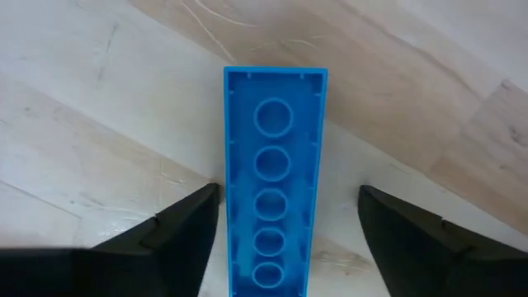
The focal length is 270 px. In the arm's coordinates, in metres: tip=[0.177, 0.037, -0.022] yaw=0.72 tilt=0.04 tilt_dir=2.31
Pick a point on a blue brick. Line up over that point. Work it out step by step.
Blue brick: pixel (274, 176)
Going straight down, the gripper lands at: (290, 195)
Error right in the picture ≈ -0.008 m
Error up in the picture ≈ 0.017 m
Picture right, in the arm's axes = (cos(yaw), sin(yaw)) = (cos(0.72), sin(0.72)) = (0.752, 0.659)
Picture up, in the arm's axes = (-sin(yaw), cos(yaw)) = (-0.659, 0.752)
Move = error right × picture right + error up × picture up = -0.008 × (0.752, 0.659) + 0.017 × (-0.659, 0.752) = (-0.017, 0.008) m
Target = tip + move = (0.177, 0.037) + (-0.017, 0.008) = (0.160, 0.045) m
Distance to move = √((-0.017)² + 0.008²) = 0.019 m
Lined up before the move (within 0.02 m)? 0.019 < 0.02, so yes
